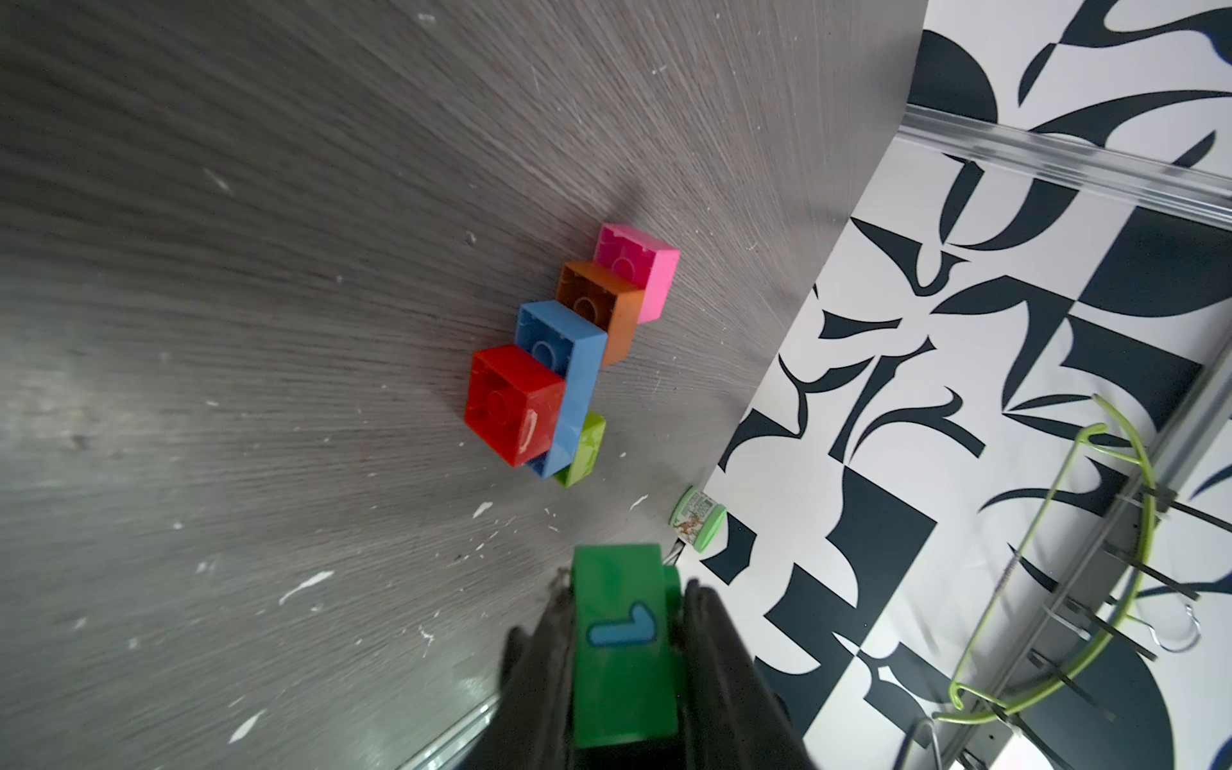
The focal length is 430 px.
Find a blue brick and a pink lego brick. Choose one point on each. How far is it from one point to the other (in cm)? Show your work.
Blue brick: pixel (566, 343), depth ≈ 16.8 cm
Pink lego brick: pixel (631, 252), depth ≈ 18.2 cm
Difference in the image plane ≈ 4.5 cm
Depth difference = 18.2 - 16.8 = 1.4 cm
Total distance = √(difference in the image plane² + depth difference²) = √(4.5² + 1.4²) = 4.7 cm
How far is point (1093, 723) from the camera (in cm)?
49.5
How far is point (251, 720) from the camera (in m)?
0.158
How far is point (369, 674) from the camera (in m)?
0.202
